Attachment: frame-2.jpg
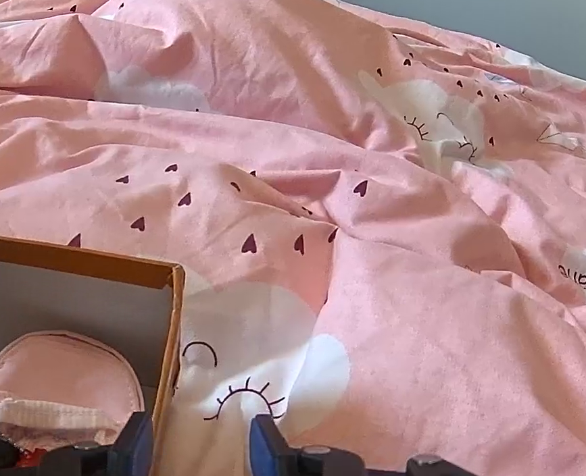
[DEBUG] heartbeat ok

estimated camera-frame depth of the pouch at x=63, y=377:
22.0cm
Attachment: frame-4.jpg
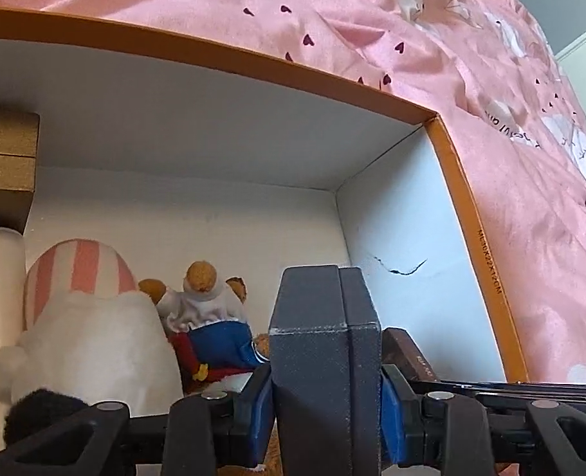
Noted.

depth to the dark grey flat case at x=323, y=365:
12.1cm
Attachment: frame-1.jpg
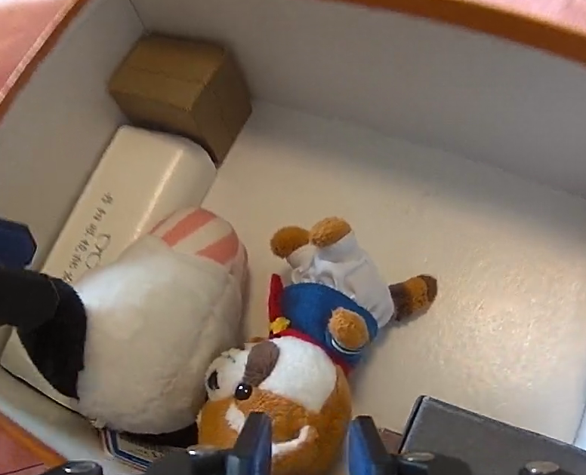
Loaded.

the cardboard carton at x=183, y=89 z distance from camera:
28.6cm
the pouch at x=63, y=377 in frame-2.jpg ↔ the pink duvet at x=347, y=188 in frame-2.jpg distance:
26.3cm
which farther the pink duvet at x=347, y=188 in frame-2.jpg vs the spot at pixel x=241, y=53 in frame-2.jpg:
The spot at pixel x=241, y=53 in frame-2.jpg
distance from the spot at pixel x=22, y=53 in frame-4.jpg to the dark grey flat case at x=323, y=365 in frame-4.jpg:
17.0cm
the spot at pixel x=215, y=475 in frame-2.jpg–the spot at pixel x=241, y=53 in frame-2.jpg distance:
40.6cm
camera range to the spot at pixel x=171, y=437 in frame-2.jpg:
27.4cm
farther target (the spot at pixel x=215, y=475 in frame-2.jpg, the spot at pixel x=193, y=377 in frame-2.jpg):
The spot at pixel x=193, y=377 in frame-2.jpg
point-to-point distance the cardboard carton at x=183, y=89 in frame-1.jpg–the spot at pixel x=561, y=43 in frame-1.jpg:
18.5cm
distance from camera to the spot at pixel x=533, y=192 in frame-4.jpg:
40.2cm
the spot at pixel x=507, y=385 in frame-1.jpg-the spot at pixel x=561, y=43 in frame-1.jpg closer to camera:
The spot at pixel x=561, y=43 in frame-1.jpg
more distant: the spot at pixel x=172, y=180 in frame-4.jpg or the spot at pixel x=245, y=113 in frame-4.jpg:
The spot at pixel x=172, y=180 in frame-4.jpg
